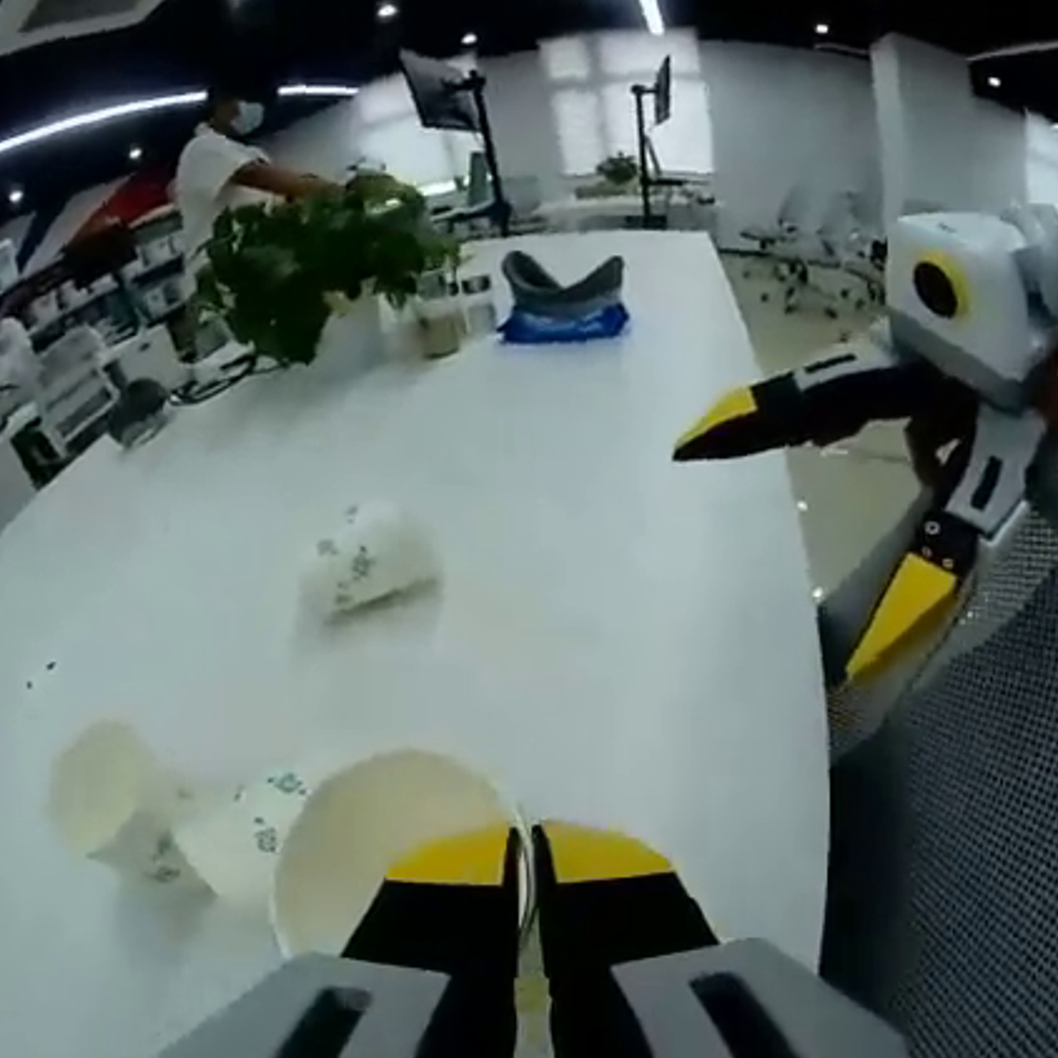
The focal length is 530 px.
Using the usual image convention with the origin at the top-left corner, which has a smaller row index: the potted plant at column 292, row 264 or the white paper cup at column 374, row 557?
the potted plant

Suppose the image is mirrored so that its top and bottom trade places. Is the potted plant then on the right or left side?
left

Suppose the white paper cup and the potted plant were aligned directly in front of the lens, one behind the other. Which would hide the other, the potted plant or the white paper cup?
the white paper cup

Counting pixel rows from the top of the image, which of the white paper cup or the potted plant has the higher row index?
the white paper cup

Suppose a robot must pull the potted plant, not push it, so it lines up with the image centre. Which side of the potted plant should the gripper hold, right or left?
right

